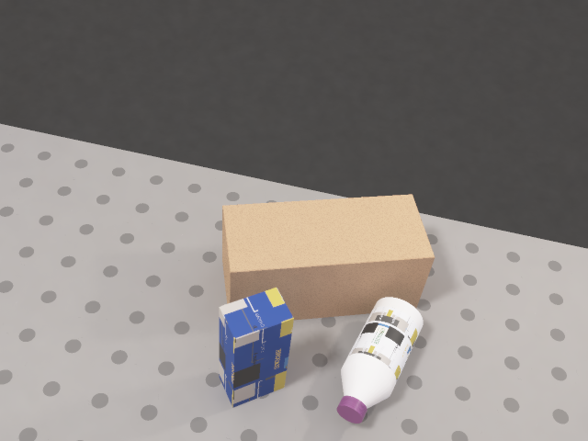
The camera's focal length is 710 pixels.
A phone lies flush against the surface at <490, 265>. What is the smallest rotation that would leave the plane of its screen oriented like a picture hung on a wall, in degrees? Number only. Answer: 90
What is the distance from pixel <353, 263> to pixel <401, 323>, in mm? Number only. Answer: 88
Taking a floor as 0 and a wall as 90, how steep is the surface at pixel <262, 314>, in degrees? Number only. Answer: 0
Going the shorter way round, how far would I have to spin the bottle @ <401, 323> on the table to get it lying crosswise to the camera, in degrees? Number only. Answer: 63
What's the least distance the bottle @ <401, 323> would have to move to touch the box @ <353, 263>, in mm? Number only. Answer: 7
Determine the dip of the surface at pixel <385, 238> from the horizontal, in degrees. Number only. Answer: 0
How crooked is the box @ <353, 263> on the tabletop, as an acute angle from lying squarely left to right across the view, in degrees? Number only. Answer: 9
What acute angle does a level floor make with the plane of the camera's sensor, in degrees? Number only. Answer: 42
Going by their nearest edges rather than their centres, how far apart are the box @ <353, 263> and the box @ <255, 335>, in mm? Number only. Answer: 49
